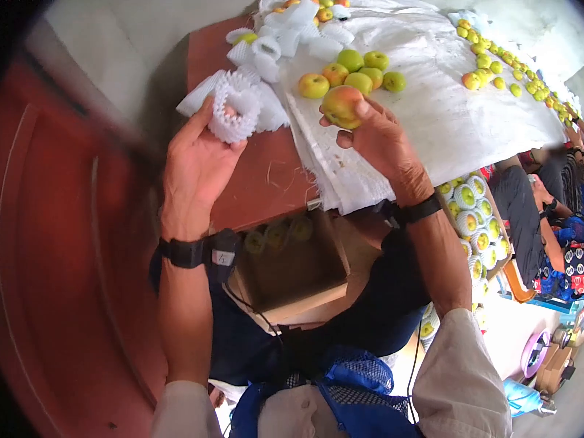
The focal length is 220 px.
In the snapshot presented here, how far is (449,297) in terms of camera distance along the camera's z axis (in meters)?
0.271

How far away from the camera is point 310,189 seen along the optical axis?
0.417 m

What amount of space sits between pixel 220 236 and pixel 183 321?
12.9 cm

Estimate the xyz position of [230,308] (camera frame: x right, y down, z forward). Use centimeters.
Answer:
(-14.7, 20.8, 48.4)

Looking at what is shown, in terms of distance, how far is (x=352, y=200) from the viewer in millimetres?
390

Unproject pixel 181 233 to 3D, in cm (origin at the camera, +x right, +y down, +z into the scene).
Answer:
(-13.1, 1.6, 24.1)

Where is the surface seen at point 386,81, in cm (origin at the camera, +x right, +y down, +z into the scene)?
(22.2, -33.6, 43.3)

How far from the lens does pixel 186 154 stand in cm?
22.1

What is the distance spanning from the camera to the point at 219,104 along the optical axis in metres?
0.202

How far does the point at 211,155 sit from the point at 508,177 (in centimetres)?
83.1

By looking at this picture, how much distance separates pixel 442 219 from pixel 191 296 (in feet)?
1.228

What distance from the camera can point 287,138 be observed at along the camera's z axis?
435 millimetres

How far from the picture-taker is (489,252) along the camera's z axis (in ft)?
1.741

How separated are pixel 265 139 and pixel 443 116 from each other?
1.561 ft

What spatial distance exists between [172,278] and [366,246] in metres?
0.618

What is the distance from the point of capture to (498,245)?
0.529m

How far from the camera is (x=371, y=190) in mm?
396

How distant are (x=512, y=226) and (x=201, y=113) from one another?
0.957 meters
